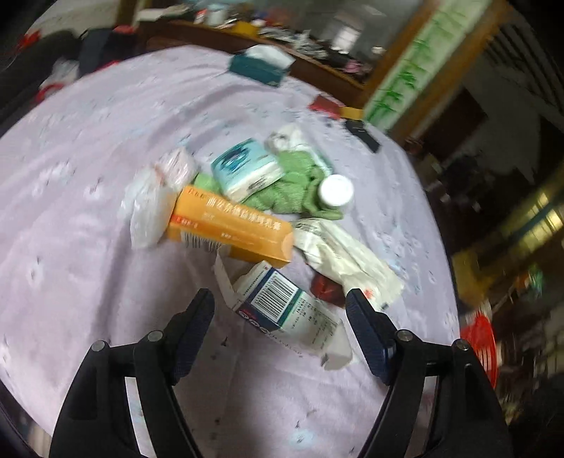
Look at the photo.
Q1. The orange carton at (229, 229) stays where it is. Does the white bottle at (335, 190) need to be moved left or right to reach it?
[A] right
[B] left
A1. B

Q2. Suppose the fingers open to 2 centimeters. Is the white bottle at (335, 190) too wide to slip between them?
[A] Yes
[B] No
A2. A

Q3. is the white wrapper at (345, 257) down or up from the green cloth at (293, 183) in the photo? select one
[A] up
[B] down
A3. B

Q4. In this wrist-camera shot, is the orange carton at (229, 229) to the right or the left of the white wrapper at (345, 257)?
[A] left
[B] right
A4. A

